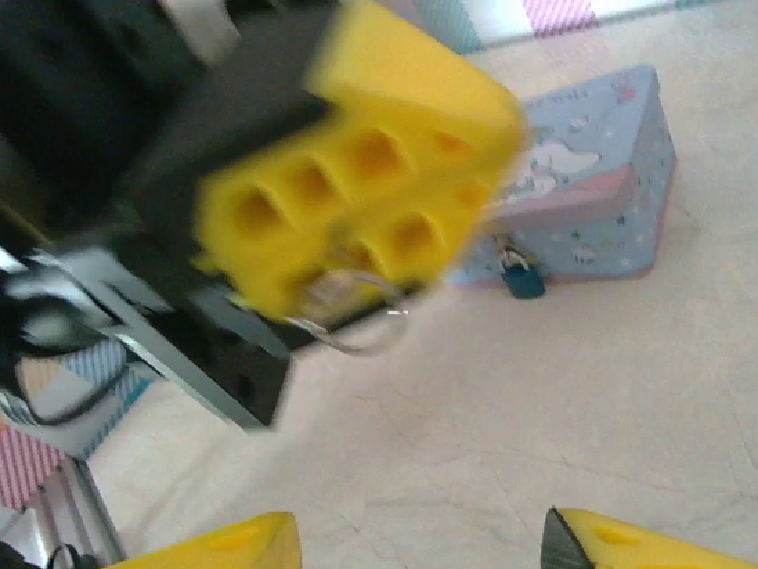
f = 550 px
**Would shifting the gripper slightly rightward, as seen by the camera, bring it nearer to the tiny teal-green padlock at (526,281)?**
yes

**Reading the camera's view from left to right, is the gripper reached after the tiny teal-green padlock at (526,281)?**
no

